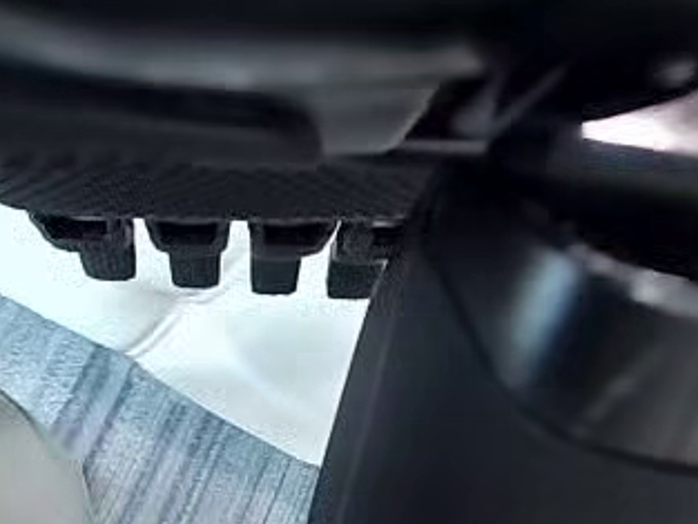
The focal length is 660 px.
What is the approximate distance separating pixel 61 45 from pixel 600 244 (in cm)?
3.9

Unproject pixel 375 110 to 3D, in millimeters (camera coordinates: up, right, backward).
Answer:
(10, 2, -50)

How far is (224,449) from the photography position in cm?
59.1

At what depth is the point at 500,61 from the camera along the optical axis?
50mm

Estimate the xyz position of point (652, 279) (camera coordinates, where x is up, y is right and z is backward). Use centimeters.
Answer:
(-0.1, 1.8, -4.4)

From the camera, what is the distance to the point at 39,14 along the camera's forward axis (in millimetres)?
44

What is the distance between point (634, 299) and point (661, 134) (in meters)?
0.01

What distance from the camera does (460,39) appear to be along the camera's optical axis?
0.157 ft

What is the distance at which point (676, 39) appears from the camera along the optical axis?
0.162 ft

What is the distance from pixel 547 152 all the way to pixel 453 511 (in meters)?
0.03

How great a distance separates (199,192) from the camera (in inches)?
2.67

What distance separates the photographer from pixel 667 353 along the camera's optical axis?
44mm

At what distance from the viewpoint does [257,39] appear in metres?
0.04

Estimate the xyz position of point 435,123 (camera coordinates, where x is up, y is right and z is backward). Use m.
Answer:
(0.010, 0.006, -0.053)

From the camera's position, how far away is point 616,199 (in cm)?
5.1
